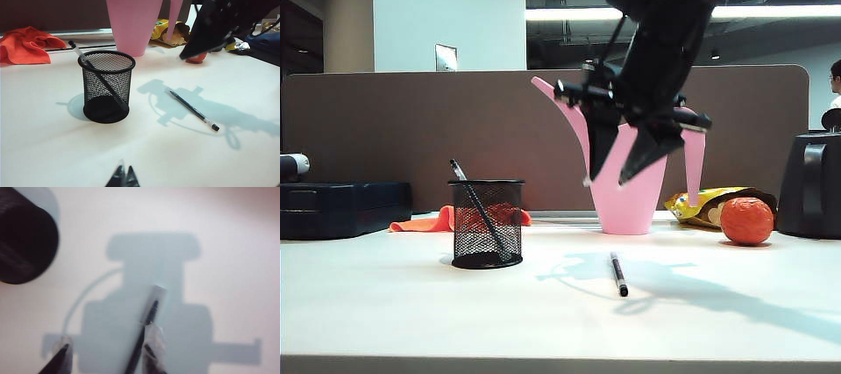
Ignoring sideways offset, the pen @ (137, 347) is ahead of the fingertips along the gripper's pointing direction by 6 centimetres.
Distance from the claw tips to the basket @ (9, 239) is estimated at 11 centimetres.
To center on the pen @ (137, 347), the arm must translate right.
